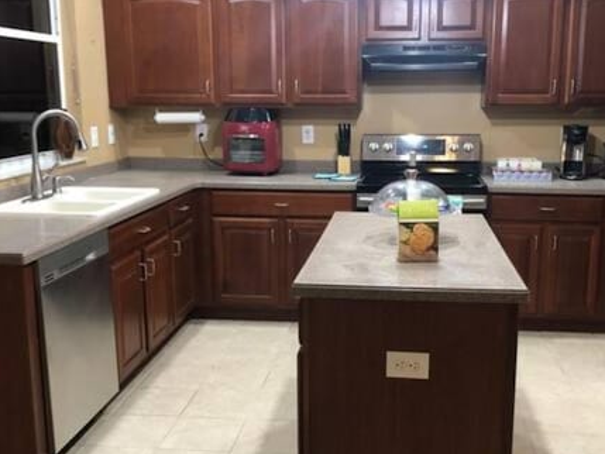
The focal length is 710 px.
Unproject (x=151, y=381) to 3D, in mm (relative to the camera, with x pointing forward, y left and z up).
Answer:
(3563, 749, -769)

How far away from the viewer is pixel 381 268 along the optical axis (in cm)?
214

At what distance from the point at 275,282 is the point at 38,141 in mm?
1556

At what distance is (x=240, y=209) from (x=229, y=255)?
30 centimetres

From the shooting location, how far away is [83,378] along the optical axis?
285cm

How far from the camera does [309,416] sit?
2.07m

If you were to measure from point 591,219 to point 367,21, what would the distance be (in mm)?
1764

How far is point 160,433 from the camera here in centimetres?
302

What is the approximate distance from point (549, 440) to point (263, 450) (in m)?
1.18

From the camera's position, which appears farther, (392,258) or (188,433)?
(188,433)

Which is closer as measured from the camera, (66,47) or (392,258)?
(392,258)

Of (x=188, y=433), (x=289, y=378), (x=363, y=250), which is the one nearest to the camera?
(x=363, y=250)

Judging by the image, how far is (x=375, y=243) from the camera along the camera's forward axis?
249cm

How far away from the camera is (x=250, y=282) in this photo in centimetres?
438

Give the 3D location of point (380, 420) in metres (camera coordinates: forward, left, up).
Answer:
(2.04, -0.22, -0.56)

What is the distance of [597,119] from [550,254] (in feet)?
3.46

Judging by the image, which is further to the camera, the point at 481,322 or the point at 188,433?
the point at 188,433

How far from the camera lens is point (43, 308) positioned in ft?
8.34

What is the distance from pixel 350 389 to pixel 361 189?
2273 mm

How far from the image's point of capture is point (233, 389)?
344 centimetres

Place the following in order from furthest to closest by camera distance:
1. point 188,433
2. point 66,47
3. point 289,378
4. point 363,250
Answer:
point 66,47, point 289,378, point 188,433, point 363,250

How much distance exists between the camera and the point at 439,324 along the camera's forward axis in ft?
6.44

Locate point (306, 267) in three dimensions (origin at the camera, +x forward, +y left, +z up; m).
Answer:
(2.16, -0.01, -0.12)
